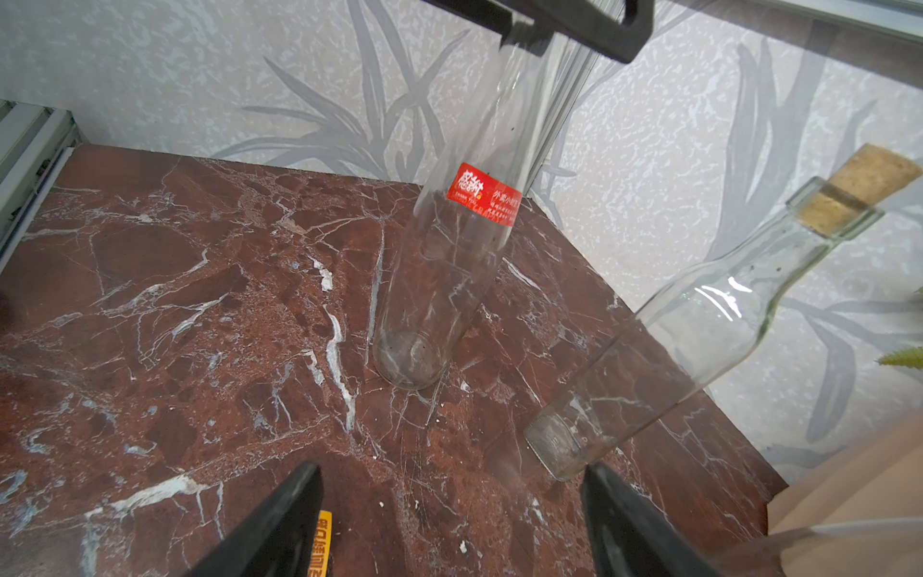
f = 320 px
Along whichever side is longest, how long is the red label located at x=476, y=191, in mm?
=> 39 millimeters
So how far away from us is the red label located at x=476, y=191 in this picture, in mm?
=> 175 millimeters
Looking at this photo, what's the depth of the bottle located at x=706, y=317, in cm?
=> 18.4 centimeters
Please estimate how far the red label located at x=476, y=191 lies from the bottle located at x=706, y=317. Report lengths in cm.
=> 14.7 centimeters
